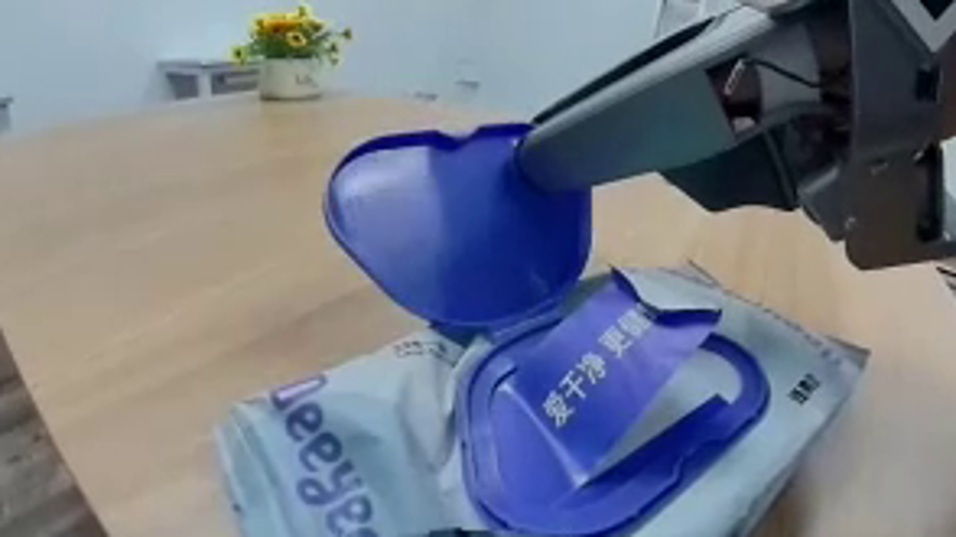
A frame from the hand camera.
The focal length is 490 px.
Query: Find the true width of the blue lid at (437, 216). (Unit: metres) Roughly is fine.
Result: Close to 0.10 m.
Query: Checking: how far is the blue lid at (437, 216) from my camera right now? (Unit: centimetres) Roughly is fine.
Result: About 17 cm from the camera.
